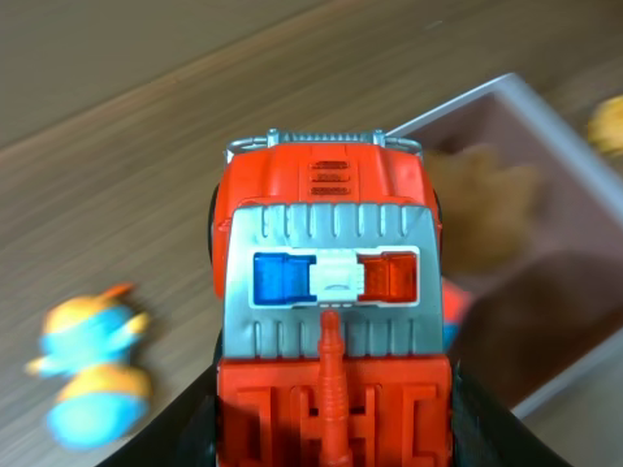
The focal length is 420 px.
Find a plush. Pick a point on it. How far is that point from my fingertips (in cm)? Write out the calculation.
Where the fingertips would meet: pixel (335, 385), depth ≈ 9.5 cm
Plush: pixel (487, 193), depth ≈ 29.7 cm
Forward = object depth − fingertip depth = 29.7 − 9.5 = 20.2 cm
Right of the fingertips ≈ 10.5 cm
Down from the fingertips ≈ -6.3 cm
Distance = √(forward² + right² + down²) = √(20.2² + 10.5² + (-6.3)²) = 23.6 cm
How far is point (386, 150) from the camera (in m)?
0.095
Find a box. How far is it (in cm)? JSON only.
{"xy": [608, 272], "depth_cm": 32.0}
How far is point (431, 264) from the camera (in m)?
0.082
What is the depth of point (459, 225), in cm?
30.3
